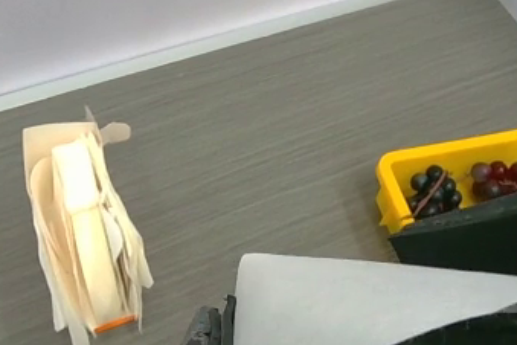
Query: Left or right of the claw is the paper located at (89, 243)?
Result: Left
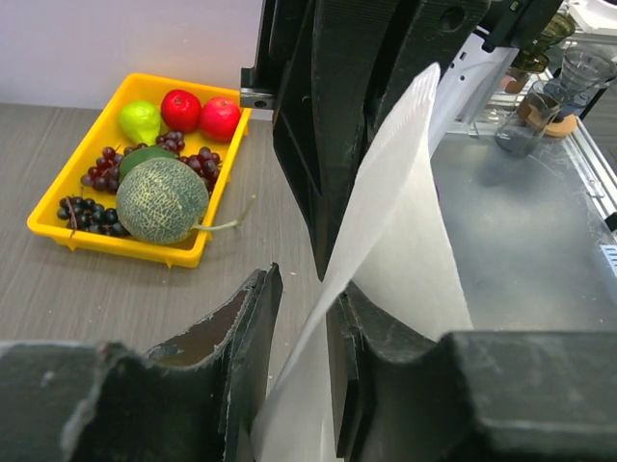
Query: Left or right of the claw is the netted melon located at (161, 197)?
Result: Left
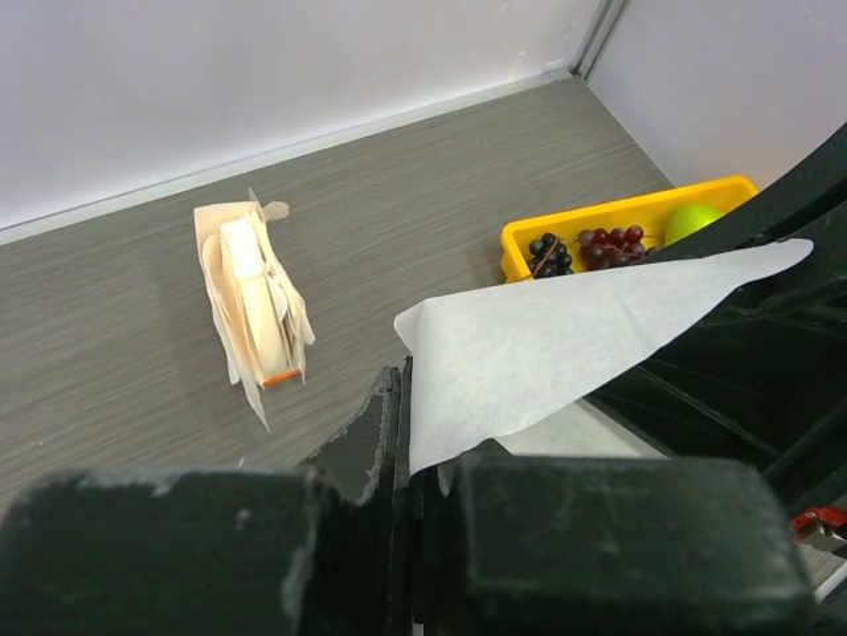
Query: Left or right of the claw is the paper located at (507, 354)?
Result: Right
